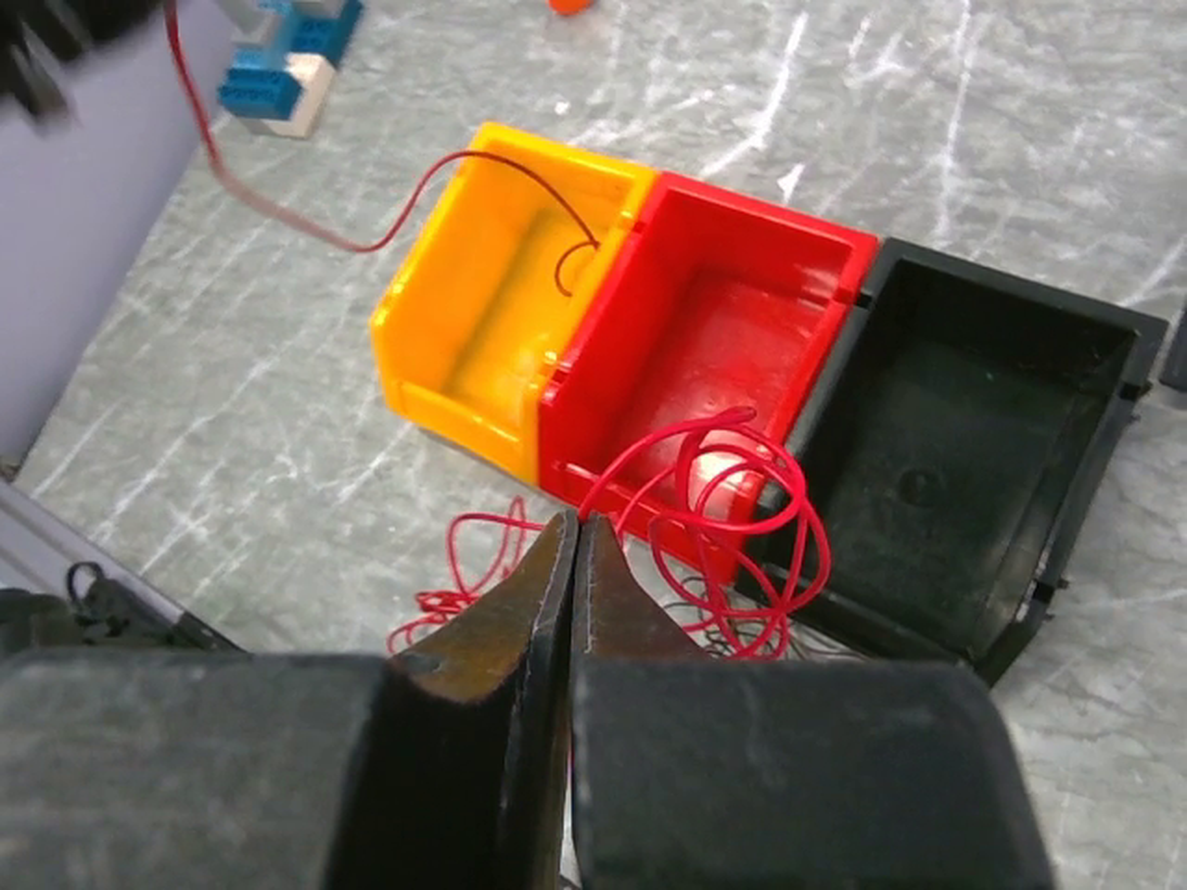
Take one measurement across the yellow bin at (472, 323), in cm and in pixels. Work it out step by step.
Real size ≈ 18.0 cm
Edge pixels: (440, 434), (554, 144)
Apparent size = √((554 − 440)² + (434 − 144)²) = 312 px
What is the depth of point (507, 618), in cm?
9.1
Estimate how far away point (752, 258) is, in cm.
40.4
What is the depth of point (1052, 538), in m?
0.288
